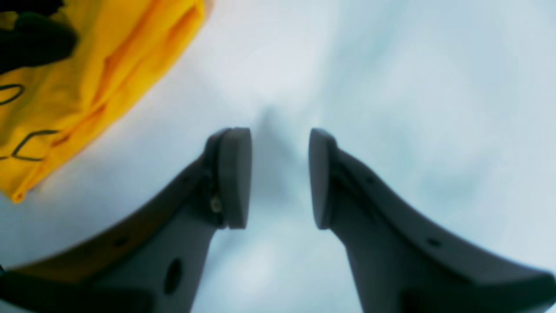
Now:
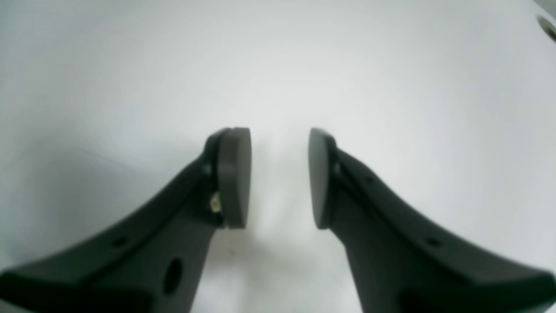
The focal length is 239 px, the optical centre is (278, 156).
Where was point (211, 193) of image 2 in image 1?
on the gripper
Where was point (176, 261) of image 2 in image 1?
on the gripper
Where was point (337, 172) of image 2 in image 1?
on the gripper
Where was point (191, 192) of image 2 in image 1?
on the gripper
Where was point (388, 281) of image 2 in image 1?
on the gripper
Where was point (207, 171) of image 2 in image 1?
on the gripper
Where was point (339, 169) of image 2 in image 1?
on the gripper
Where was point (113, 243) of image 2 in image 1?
on the gripper
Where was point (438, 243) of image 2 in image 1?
on the gripper
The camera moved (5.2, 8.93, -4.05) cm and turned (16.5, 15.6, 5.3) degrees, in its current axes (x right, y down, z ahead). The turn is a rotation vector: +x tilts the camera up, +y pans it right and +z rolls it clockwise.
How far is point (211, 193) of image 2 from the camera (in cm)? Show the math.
Match in image 1: it moves with the camera, so can't triangulate
Depth by eye ≈ 8.8 cm
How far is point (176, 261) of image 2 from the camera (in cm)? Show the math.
Match in image 1: it moves with the camera, so can't triangulate
Depth by eye ≈ 6.9 cm
